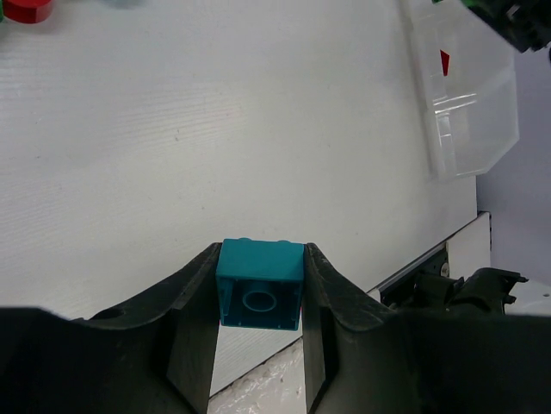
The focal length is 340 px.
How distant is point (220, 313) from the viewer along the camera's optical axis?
0.437 feet

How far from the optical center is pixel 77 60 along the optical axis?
24.9cm

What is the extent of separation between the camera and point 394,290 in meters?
0.520

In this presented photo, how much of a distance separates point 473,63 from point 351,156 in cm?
32.2

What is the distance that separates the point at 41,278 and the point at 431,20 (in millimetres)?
530

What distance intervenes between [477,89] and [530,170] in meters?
0.262

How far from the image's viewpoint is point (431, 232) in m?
0.584

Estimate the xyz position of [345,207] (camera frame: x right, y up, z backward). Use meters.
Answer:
(0.096, 0.006, -0.442)

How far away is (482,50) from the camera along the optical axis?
54.6 centimetres

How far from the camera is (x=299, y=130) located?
1.255ft

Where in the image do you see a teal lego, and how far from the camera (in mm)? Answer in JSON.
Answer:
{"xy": [259, 293], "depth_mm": 132}

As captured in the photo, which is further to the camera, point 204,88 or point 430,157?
point 430,157

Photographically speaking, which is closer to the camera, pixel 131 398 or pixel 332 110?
pixel 131 398

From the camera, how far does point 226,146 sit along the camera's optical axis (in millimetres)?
330

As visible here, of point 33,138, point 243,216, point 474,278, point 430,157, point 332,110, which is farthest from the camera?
point 430,157

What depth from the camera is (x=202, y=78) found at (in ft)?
1.013

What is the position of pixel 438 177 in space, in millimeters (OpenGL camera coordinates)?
(270, 56, -542)

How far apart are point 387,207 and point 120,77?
1.265 feet
